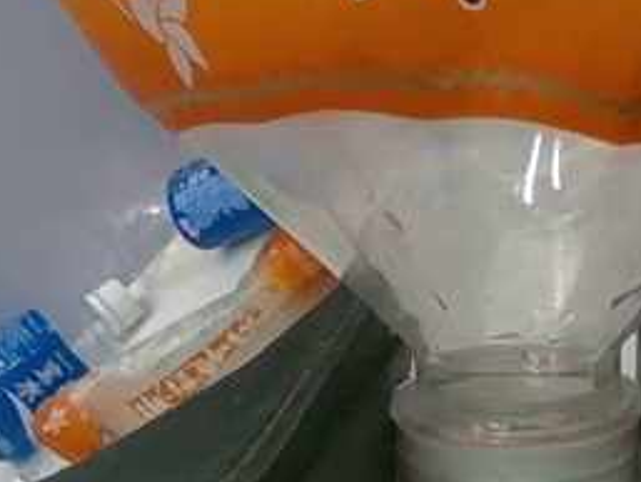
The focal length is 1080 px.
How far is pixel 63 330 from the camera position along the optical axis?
0.73 metres

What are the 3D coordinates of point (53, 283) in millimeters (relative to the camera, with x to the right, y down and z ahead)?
(-160, 25, 723)

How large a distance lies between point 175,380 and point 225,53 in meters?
0.50

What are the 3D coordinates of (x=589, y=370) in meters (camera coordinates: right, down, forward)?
(0.028, 0.013, 0.109)

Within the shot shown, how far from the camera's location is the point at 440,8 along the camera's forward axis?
88 millimetres

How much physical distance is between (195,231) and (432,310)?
579 millimetres

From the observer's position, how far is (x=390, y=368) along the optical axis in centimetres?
12.9

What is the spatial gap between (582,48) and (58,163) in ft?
2.12

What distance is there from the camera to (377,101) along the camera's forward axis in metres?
0.10

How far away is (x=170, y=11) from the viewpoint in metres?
0.10

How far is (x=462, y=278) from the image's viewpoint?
103 millimetres

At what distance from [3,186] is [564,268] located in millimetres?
629

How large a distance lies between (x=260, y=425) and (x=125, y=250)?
64.9 cm

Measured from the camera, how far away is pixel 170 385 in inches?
23.02

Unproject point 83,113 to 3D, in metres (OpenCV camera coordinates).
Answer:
(-0.141, -0.079, 0.705)

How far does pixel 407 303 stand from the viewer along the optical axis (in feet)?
0.36

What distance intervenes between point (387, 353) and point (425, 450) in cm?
1.7

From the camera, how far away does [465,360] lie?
11.0cm
